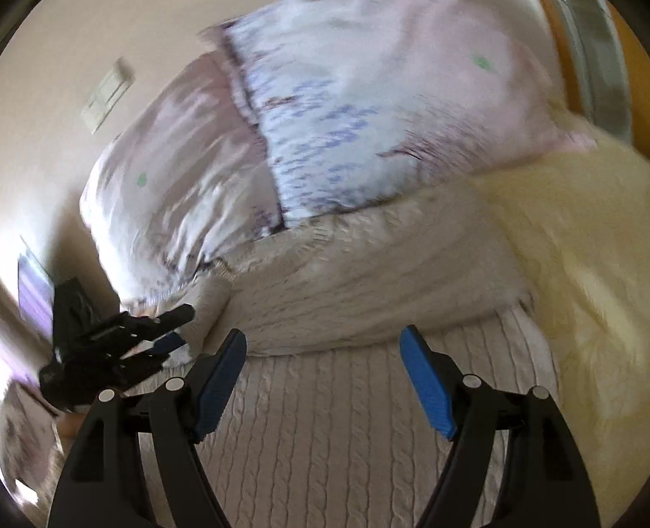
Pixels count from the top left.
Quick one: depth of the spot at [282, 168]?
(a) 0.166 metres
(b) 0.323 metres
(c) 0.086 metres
b
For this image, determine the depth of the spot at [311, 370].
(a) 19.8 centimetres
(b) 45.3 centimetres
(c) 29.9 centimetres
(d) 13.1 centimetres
a
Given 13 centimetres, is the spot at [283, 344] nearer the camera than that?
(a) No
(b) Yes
a
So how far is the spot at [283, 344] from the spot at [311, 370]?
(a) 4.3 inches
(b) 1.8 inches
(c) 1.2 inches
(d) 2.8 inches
b
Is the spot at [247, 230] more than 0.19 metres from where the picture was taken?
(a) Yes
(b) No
a
